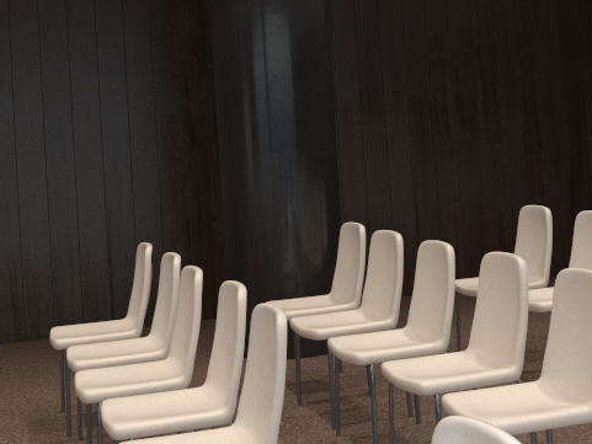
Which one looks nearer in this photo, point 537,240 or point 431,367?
point 431,367

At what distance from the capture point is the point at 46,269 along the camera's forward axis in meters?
8.24

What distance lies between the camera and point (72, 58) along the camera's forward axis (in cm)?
817

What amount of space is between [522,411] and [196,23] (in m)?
5.36

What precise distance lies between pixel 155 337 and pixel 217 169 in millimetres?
3269

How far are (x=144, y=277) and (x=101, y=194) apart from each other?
274 centimetres

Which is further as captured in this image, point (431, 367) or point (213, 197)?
point (213, 197)

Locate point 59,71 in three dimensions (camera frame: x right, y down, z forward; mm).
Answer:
(-1801, -1143, 8156)

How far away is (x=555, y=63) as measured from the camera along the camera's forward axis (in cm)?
943

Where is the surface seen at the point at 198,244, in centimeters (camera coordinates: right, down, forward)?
(-76, 16, 857)

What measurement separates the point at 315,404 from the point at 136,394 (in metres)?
1.61

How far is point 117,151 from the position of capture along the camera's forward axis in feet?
27.3

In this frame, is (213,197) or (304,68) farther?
(213,197)

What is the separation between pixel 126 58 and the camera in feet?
27.2

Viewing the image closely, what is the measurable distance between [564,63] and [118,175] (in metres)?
4.04

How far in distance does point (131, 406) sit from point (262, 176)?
9.50 ft

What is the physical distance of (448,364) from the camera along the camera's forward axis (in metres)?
4.59

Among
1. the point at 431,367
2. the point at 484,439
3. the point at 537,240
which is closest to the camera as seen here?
the point at 484,439

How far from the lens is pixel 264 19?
269 inches

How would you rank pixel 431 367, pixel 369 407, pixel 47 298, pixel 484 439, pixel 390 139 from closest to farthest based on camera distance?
pixel 484 439
pixel 431 367
pixel 369 407
pixel 47 298
pixel 390 139

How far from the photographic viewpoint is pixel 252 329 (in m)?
3.77

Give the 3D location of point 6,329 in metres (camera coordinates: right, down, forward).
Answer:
(-2.14, 0.78, 8.19)

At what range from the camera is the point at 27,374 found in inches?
280
